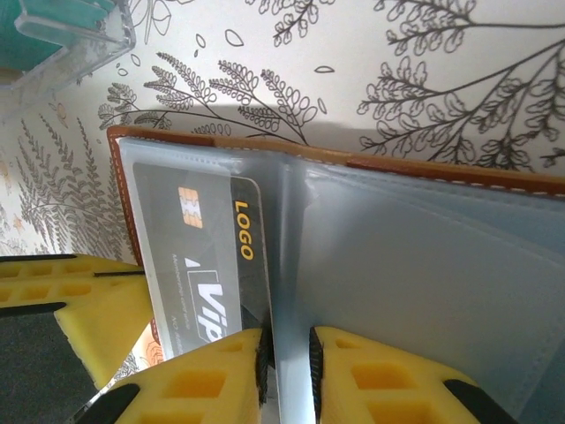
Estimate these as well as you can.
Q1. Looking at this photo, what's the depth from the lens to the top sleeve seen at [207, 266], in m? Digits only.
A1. 0.101

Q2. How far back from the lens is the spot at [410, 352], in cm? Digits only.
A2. 7.5

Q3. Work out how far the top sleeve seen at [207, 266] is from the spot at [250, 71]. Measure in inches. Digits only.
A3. 2.2

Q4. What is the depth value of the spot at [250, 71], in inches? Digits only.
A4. 3.6

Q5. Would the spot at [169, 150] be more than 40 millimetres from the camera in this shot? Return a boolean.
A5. True

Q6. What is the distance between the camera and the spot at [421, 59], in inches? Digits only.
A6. 2.6

